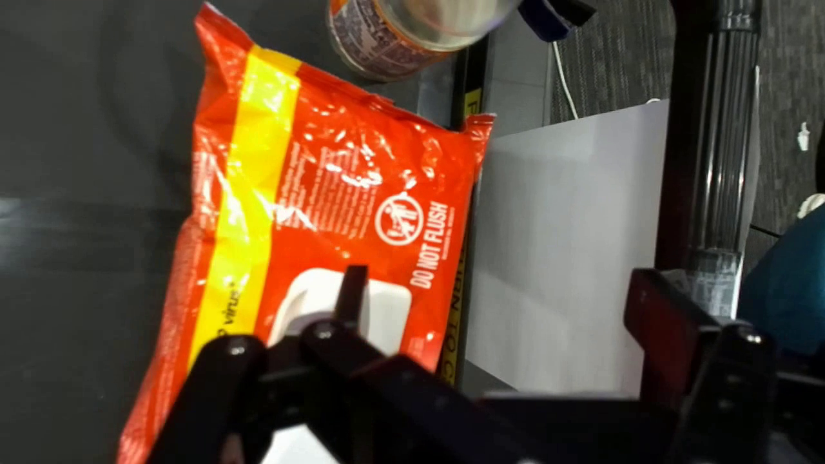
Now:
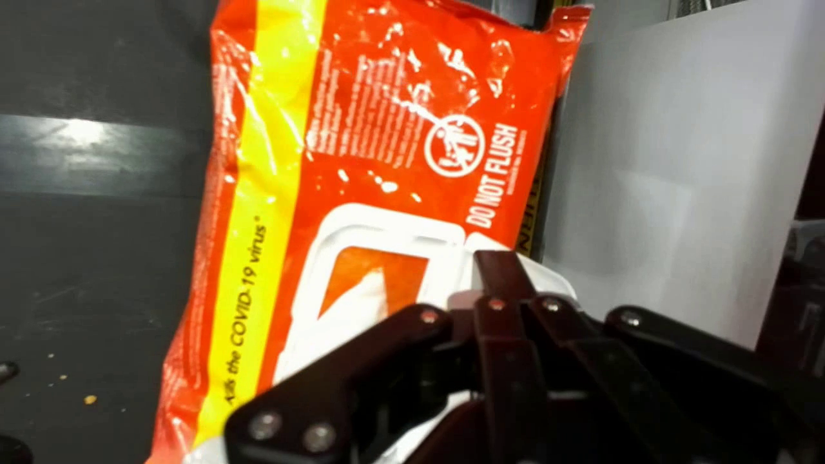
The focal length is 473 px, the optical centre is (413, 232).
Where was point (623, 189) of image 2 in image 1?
[526, 258]
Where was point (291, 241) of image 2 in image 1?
[262, 303]
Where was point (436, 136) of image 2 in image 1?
[384, 212]
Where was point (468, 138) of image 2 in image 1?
[409, 214]
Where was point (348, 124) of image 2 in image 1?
[311, 202]
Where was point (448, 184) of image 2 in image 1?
[395, 251]
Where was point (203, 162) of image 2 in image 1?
[164, 239]
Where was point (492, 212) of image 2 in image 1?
[431, 275]
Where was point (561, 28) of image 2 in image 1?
[473, 129]
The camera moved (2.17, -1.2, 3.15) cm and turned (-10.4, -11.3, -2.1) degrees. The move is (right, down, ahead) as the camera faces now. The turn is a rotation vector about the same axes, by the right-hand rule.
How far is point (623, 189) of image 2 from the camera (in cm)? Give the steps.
In image 1: (526, 258)
Lens distortion: small
With the camera's turn undone = (526, 258) rotated by (10.4, 11.3, 2.1) degrees = (633, 177)
Shift in y = 177 - 189 = -12 px
Pixels from centre = 177 - 232 = -55 px
Depth = (focal length * move down - pixels from centre * move ahead) / shift = (473 * (-1.2) - (-55) * 3.15) / (-12) = (-567.6 - (-173.25)) / (-12) = -394.35 / (-12) = 32.9 cm
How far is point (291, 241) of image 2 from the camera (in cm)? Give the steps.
In image 1: (262, 303)
Lens distortion: small
With the camera's turn undone = (262, 303) rotated by (10.4, 11.3, 2.1) degrees = (360, 212)
Shift in x = 360 - 291 = 69 px
Pixels from centre = 360 - 413 = -53 px
Depth = (focal length * move right - pixels from centre * move ahead) / shift = (473 * 2.17 - (-53) * 3.15) / 69 = (1026.41 - (-166.95)) / 69 = 1193.36 / 69 = 17.3 cm
